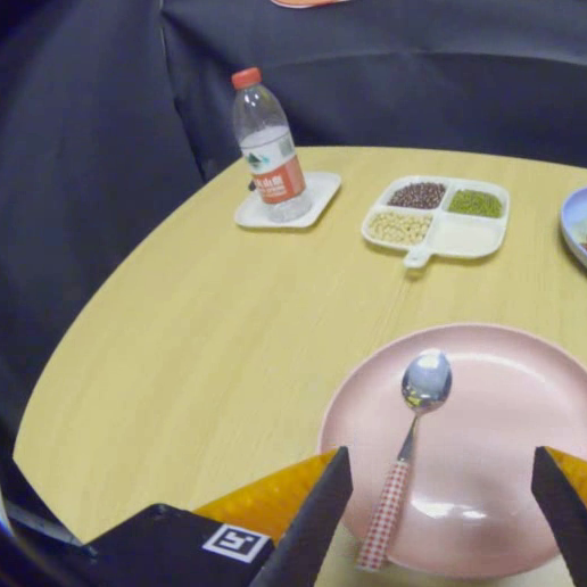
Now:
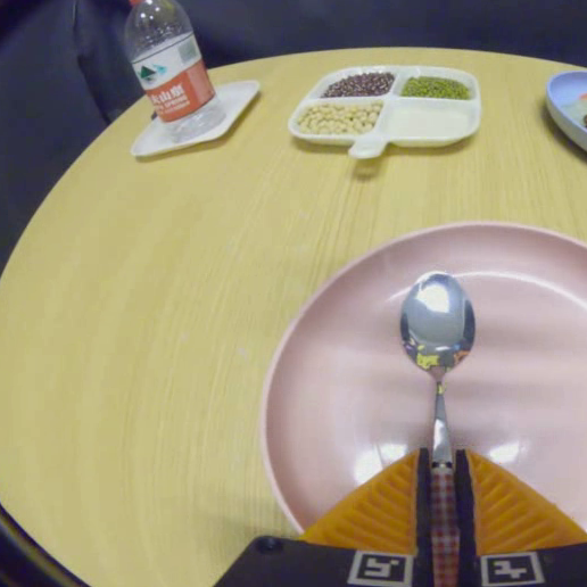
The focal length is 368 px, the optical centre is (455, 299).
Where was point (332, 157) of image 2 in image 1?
[392, 259]
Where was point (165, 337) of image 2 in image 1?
[253, 371]
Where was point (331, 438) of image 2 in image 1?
[358, 449]
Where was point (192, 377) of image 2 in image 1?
[270, 400]
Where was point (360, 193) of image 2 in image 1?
[407, 292]
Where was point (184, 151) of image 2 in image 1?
[278, 231]
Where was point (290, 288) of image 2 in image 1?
[350, 354]
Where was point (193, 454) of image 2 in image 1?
[257, 449]
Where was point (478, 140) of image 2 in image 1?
[500, 255]
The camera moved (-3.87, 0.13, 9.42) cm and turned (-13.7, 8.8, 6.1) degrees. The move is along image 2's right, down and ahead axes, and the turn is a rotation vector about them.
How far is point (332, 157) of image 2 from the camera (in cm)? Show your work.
Same point in image 1: (392, 259)
Lens distortion: too large to triangulate
Depth ~ 25.4 cm
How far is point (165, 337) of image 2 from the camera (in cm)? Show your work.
Same point in image 1: (253, 371)
Lens distortion: too large to triangulate
Depth ~ 16.9 cm
